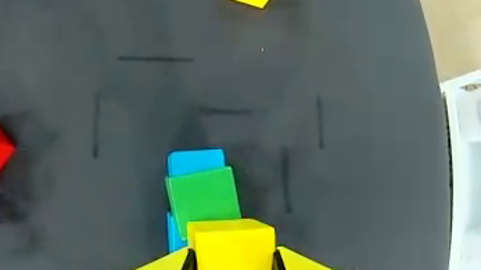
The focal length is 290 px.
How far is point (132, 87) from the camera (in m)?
0.18
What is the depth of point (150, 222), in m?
0.18
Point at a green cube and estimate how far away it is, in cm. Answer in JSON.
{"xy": [203, 195], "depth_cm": 13.0}
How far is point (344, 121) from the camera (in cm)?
23.0
